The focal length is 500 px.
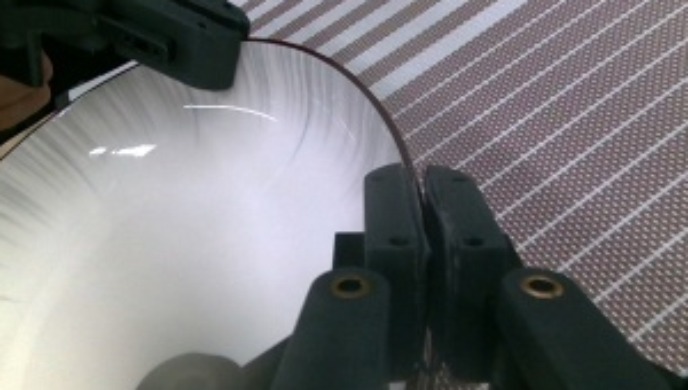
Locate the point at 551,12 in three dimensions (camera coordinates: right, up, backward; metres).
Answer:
(0.088, 0.077, -0.202)

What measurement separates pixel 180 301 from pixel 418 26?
156mm

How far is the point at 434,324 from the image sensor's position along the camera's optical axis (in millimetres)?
84

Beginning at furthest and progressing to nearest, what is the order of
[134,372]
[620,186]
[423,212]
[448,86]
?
[448,86], [134,372], [620,186], [423,212]

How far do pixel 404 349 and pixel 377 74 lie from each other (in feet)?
0.533

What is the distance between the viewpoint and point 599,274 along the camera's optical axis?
0.455ft

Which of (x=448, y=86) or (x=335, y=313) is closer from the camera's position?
(x=335, y=313)

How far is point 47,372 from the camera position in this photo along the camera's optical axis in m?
0.182

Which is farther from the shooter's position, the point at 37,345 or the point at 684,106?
the point at 37,345

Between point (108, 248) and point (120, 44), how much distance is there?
80 mm

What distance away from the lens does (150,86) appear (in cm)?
19.3

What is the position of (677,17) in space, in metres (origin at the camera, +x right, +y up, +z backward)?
(0.126, 0.067, -0.178)

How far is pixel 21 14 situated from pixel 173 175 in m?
0.073

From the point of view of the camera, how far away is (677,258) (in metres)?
0.133

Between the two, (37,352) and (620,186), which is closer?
(620,186)

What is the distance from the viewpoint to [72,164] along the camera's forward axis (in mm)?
199

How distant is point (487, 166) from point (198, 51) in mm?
106

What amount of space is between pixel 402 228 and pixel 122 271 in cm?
15.0

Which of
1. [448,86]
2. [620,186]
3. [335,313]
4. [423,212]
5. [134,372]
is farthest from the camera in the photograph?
[448,86]

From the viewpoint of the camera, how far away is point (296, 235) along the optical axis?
0.560 feet

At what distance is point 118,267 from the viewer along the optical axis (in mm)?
197

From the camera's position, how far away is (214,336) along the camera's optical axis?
0.175 metres

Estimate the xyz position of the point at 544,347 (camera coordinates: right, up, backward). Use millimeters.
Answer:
(23, -18, -57)
